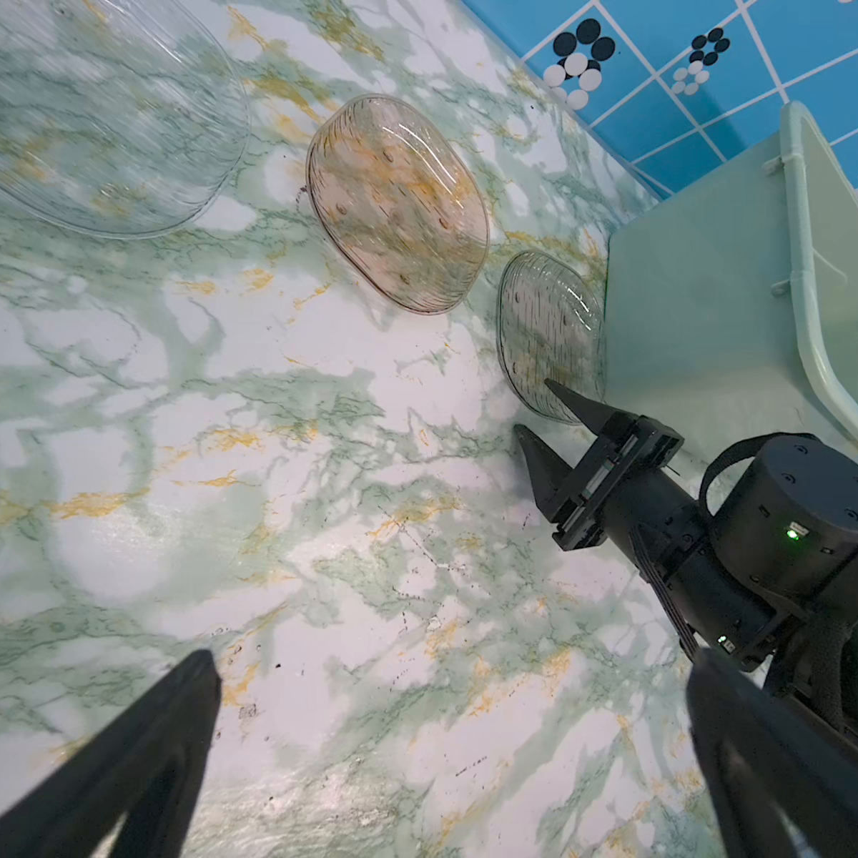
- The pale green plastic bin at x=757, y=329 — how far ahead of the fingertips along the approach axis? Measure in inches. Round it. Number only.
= 11
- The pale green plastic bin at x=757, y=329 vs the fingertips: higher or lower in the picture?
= higher
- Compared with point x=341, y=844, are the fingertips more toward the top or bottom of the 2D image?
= top
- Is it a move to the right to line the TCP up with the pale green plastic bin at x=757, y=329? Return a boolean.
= true
